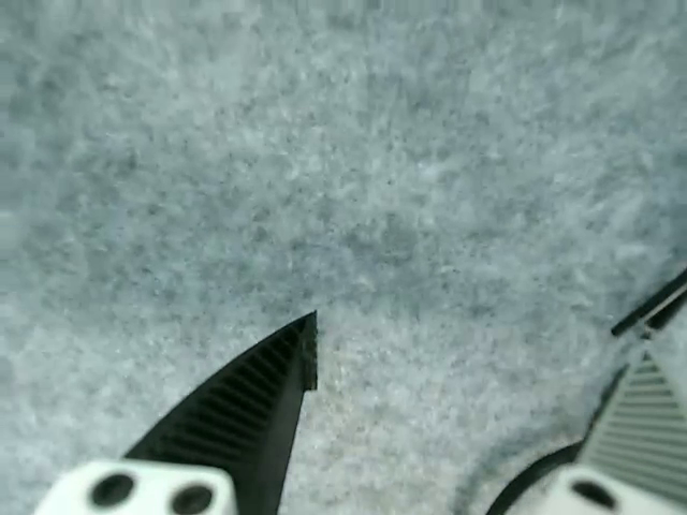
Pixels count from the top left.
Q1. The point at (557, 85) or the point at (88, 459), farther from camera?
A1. point at (88, 459)

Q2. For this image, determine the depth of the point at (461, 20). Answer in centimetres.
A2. 10.0

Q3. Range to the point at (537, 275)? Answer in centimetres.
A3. 11.9

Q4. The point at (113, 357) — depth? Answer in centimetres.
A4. 13.1

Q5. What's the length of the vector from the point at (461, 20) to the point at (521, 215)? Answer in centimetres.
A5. 4.5

